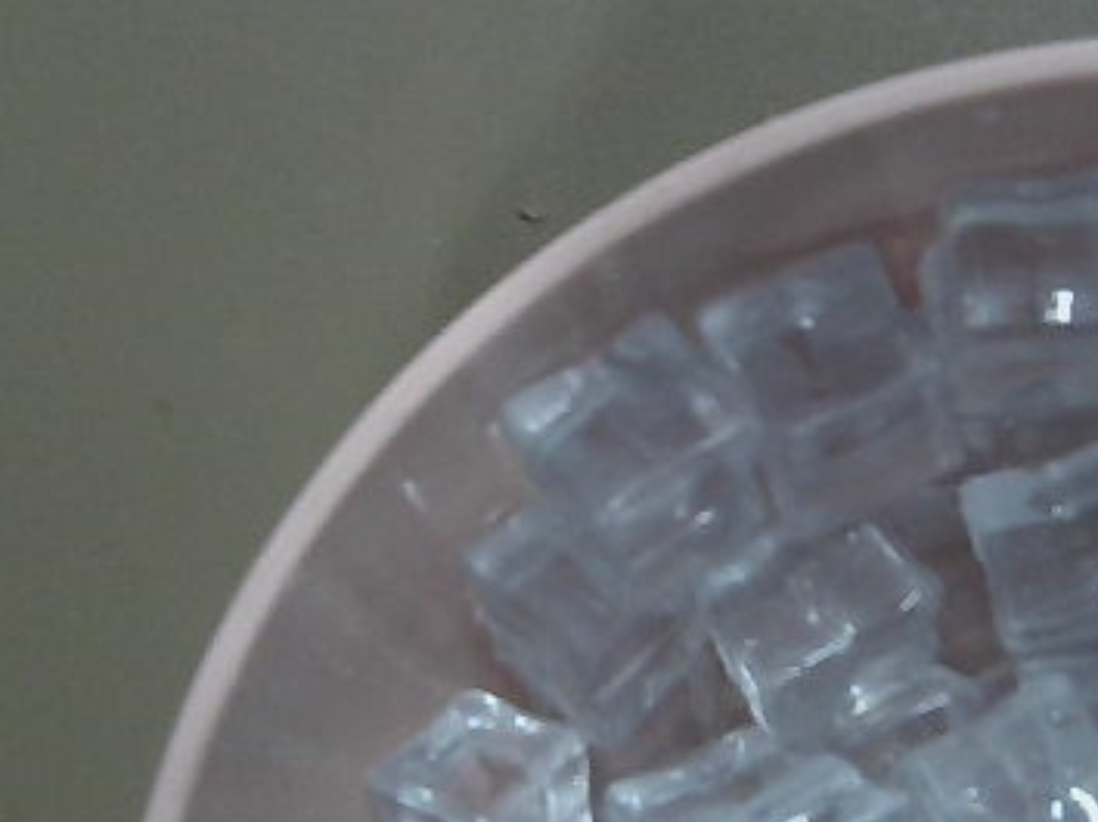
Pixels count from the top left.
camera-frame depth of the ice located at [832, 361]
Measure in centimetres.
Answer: ~15.9 centimetres
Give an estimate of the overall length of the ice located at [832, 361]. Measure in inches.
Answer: ~1.2 inches
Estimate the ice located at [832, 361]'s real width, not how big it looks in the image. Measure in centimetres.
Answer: ~2.1 centimetres
